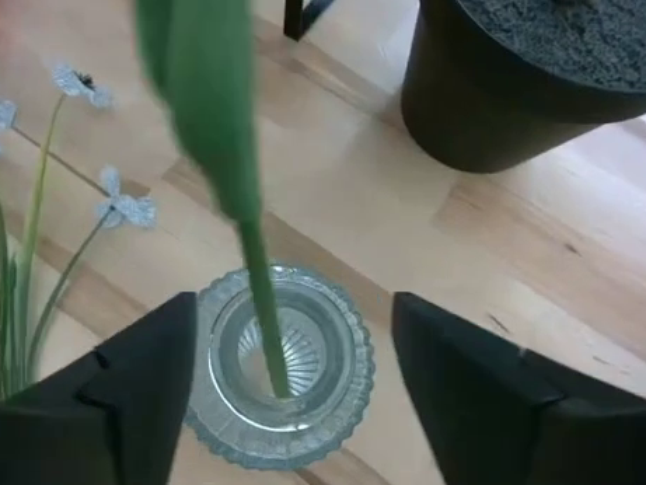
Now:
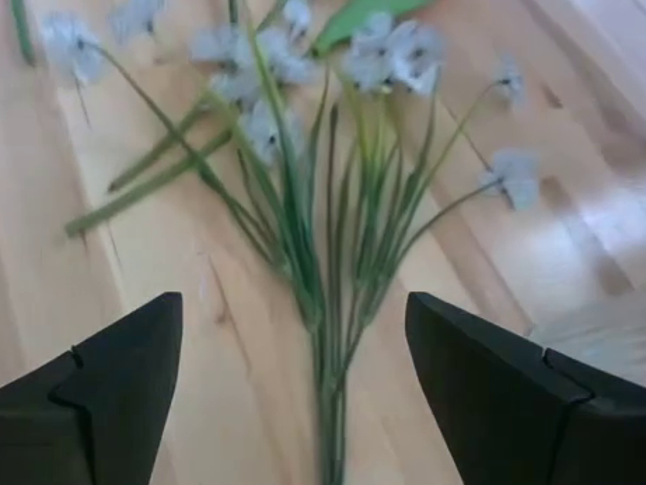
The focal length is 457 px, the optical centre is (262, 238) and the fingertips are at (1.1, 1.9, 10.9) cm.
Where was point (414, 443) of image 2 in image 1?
out of view
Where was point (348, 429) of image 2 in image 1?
out of view
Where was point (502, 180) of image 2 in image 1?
[114, 206]
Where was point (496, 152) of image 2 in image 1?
[104, 169]
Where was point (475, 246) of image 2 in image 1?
[113, 292]
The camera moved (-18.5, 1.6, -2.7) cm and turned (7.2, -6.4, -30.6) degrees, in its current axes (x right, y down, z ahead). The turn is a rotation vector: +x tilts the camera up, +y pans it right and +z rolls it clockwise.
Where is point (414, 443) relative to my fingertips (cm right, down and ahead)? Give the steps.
In image 1: out of view, so can't triangulate
Estimated depth ≈ 22.1 cm
Right of the camera = (x - centre x) * depth / focal length = (414 - 262) * 22.1 / 457 = 7.4 cm
Down from the camera = (y - centre y) * depth / focal length = (443 - 238) * 22.1 / 457 = 9.9 cm
Offset = (right, down, depth) - fingertips = (7.4, 9.9, 22.1) - (1.1, 1.9, 10.9) = (6.3, 8.0, 11.2) cm
Between the fingers? no
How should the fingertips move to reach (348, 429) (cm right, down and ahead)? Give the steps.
In image 1: out of view, so can't triangulate
Estimated depth ≈ 21.7 cm
Right of the camera = (x - centre x) * depth / focal length = (348 - 262) * 21.7 / 457 = 4.1 cm
Down from the camera = (y - centre y) * depth / focal length = (429 - 238) * 21.7 / 457 = 9.1 cm
Offset = (right, down, depth) - fingertips = (4.1, 9.1, 21.7) - (1.1, 1.9, 10.9) = (3.0, 7.2, 10.8) cm
Between the fingers? no
